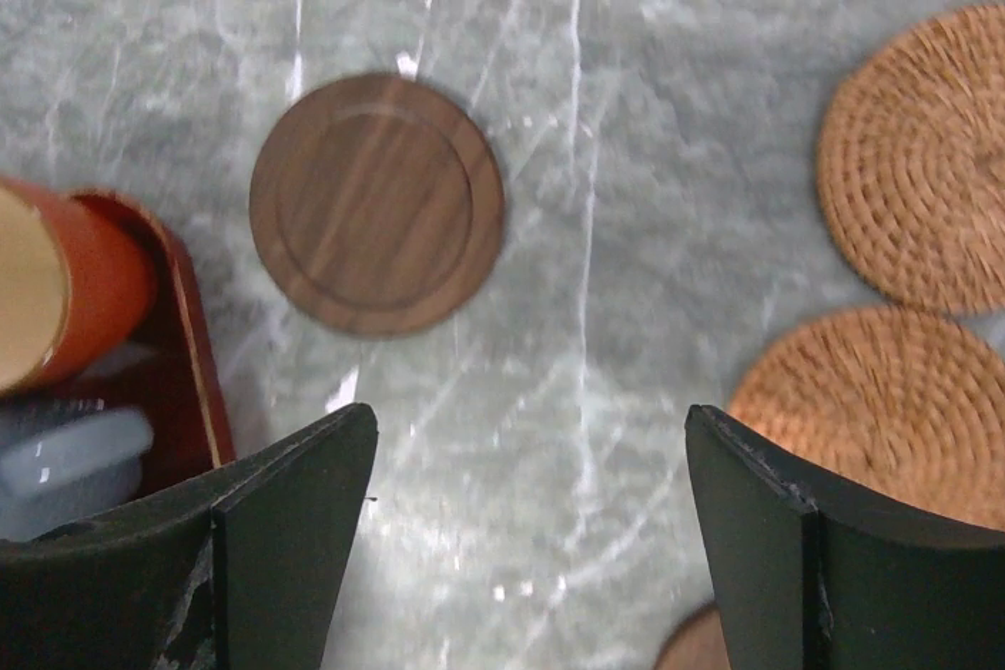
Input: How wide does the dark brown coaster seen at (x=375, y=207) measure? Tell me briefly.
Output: About 0.090 m across.
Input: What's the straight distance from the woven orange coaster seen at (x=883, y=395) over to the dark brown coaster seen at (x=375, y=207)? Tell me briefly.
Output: Close to 0.186 m.
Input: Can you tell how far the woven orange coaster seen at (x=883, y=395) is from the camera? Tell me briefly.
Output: Maybe 0.210 m.
